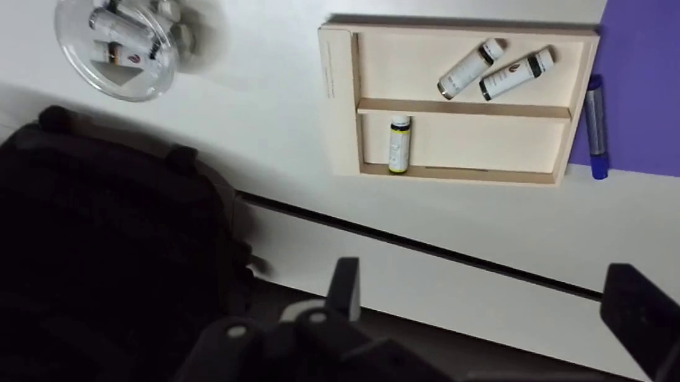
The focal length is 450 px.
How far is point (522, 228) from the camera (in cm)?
64.8
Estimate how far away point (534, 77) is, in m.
0.49
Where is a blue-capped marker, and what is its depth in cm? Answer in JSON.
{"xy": [597, 126], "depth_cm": 51.9}
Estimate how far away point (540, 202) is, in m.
0.62
